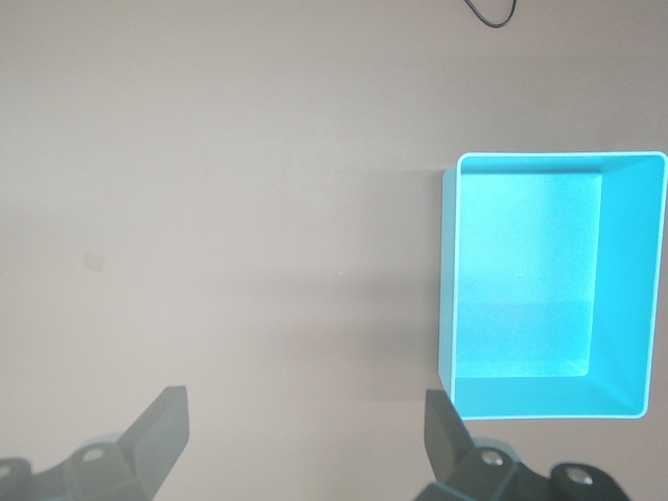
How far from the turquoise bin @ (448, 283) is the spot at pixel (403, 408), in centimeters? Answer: 21.2
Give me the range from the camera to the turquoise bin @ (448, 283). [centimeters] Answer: 51.7
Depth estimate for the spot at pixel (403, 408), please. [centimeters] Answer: 59.6
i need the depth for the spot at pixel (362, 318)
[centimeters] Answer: 58.1
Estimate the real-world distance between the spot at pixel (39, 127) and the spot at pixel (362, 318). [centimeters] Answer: 52.4
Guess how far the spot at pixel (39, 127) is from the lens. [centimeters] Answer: 55.4
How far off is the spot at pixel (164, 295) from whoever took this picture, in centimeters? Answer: 58.0
